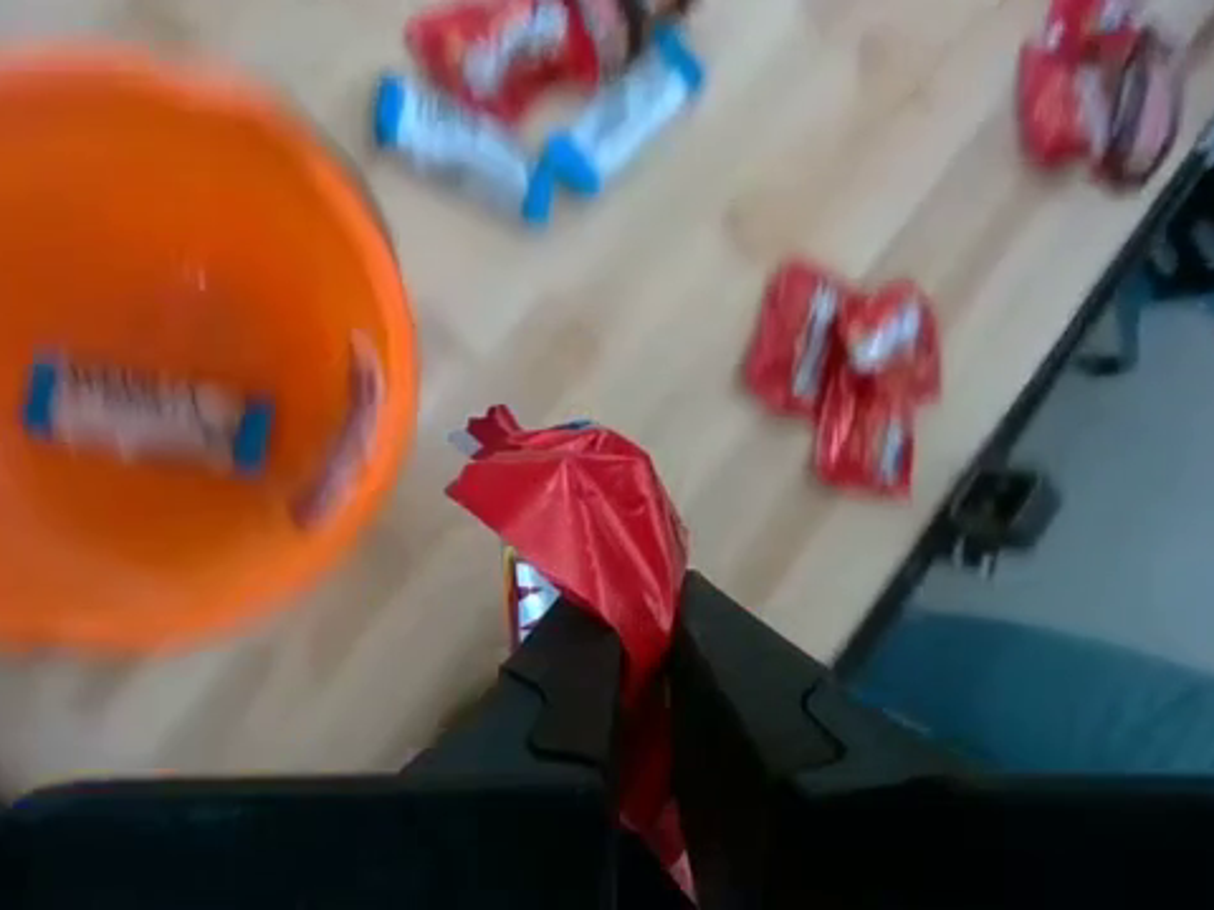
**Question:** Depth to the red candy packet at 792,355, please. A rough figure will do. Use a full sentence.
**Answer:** The estimated depth of the red candy packet at 792,355 from the camera is 45 cm.

